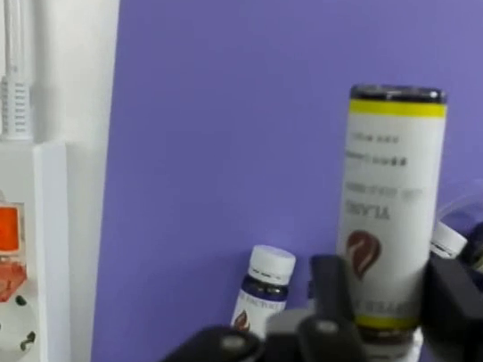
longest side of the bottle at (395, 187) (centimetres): 6.3
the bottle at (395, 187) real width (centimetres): 2.3
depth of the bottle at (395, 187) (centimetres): 15.5
